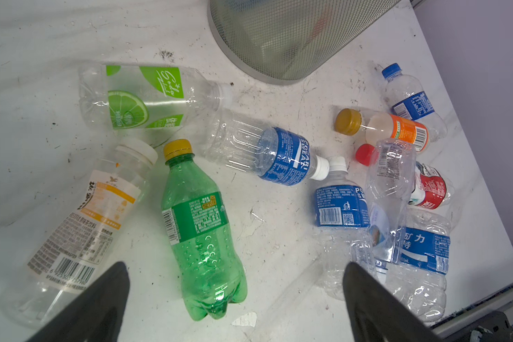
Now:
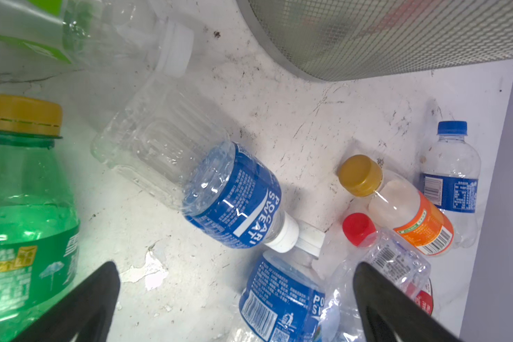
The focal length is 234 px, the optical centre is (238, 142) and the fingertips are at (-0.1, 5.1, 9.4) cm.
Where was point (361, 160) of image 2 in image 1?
[344, 111]
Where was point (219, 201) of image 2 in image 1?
[278, 153]
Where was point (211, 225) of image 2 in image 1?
[280, 168]
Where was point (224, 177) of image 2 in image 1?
[275, 140]
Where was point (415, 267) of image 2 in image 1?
[404, 148]
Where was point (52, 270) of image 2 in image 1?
[222, 209]
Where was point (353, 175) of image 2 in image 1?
[344, 123]
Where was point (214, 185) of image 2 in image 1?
[271, 147]
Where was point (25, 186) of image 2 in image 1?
[193, 175]
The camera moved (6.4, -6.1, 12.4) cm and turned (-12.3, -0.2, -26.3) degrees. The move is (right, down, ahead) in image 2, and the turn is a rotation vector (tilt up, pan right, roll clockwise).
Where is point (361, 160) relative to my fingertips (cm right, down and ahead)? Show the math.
In image 1: (344, 111)
Lens distortion: small, but non-square pixels can throw off triangulation
Depth ≈ 24.9 cm
Right of the camera ≈ 13.2 cm
Down from the camera ≈ 1.7 cm
From the fingertips = (right, down, depth) − fingertips = (13.2, 1.7, 24.9) − (-0.1, 5.1, 9.4) = (13.3, -3.4, 15.5) cm
Would closing now pinch that exact spot? no
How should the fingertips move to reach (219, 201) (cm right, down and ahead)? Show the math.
In image 1: (278, 153)
Lens distortion: small
Without the rotation = (278, 153) rotated by (12.3, 0.2, 26.3) degrees = (281, 121)
Parallax in y = 121 − 201 = -80 px
Pixels from centre = 121 − 142 = -21 px
Depth = (focal length × move down − pixels from centre × move ahead) ÷ parallax = (234 × (-6.1) − (-21) × 12.4) ÷ (-80) = (-1427.4 − (-260.4)) ÷ (-80) = -1167 ÷ (-80) = 14.6 cm
Right of the camera ≈ -1.2 cm
Down from the camera ≈ 3.4 cm
From the fingertips = (right, down, depth) − fingertips = (-1.2, 3.4, 14.6) − (-0.1, 5.1, 9.4) = (-1.1, -1.7, 5.2) cm
Would closing now pinch that exact spot? no
